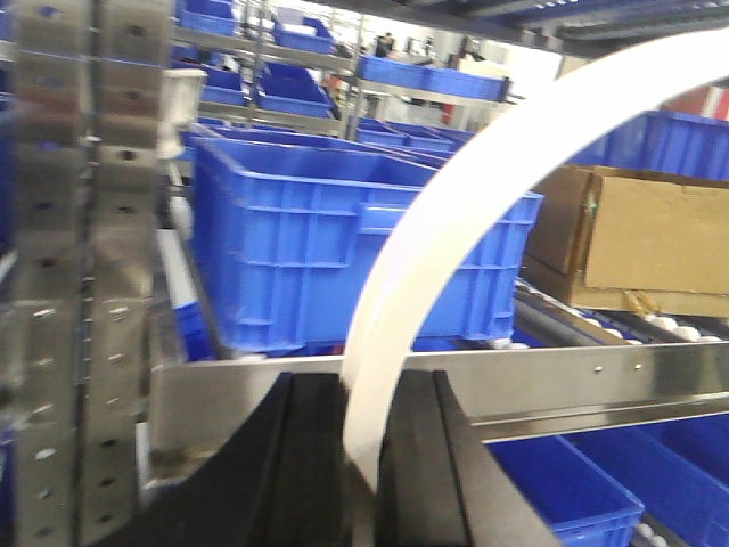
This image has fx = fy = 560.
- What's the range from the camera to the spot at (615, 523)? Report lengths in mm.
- Roughly 1074 mm
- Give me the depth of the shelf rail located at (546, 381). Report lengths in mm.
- Roughly 602 mm
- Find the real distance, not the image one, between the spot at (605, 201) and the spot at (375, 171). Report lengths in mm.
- Roughly 377 mm
